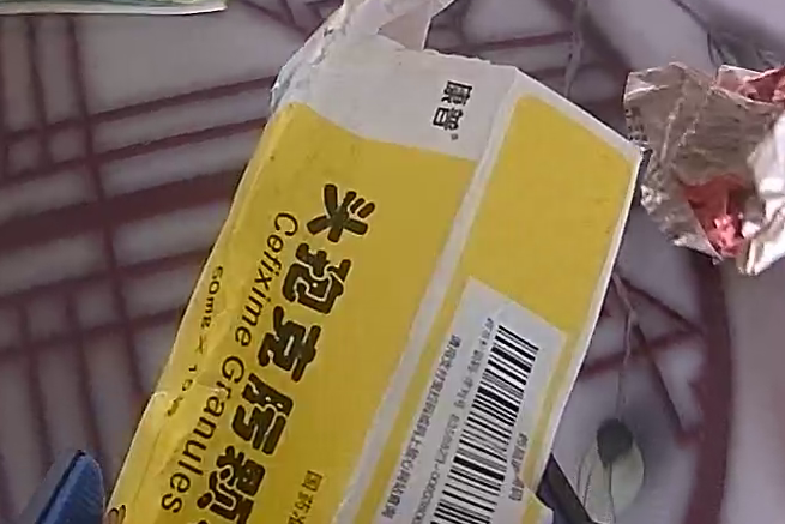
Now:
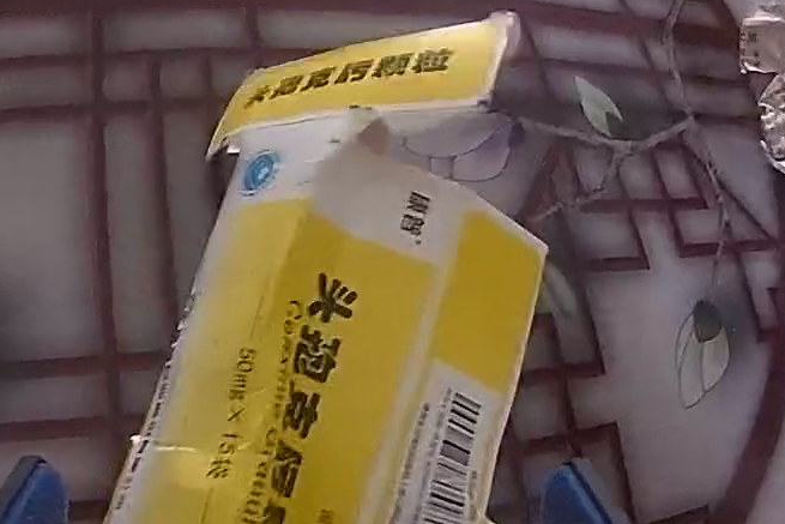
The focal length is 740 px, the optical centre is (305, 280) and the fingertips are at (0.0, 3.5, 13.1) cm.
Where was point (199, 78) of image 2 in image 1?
[63, 314]
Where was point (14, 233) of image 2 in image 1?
out of view
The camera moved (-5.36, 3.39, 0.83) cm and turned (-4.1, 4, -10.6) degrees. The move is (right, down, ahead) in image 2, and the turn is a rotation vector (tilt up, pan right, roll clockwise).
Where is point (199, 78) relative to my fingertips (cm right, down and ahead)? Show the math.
In image 1: (63, 314)
Lens distortion: small
Without the rotation = (63, 314) rotated by (4.1, -4, 10.6) degrees = (7, 210)
Shift in x = 7 - 199 = -192 px
Pixels from centre = 7 - 305 = -298 px
Depth = (focal length × move right - pixels from centre × move ahead) / shift = (740 × (-5.36) - (-298) × 0.83) / (-192) = (-3966.4 - (-247.34)) / (-192) = -3719.06 / (-192) = 19.4 cm
Right of the camera ≈ -2.9 cm
Down from the camera ≈ -5.5 cm
From the fingertips = (right, down, depth) - fingertips = (-2.9, -5.5, 19.4) - (0.0, 3.5, 13.1) = (-2.9, -9.0, 6.3) cm
Is that point where the fingertips would close? no
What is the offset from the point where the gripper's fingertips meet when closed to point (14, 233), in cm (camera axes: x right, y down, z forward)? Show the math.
In image 1: out of view, so can't triangulate
Depth by eye ≈ 16.3 cm
Right of the camera ≈ -6.8 cm
Down from the camera ≈ -1.1 cm
From the fingertips = (right, down, depth) - fingertips = (-6.8, -1.1, 16.3) - (0.0, 3.5, 13.1) = (-6.8, -4.6, 3.2) cm
Is that point where the fingertips would close? no
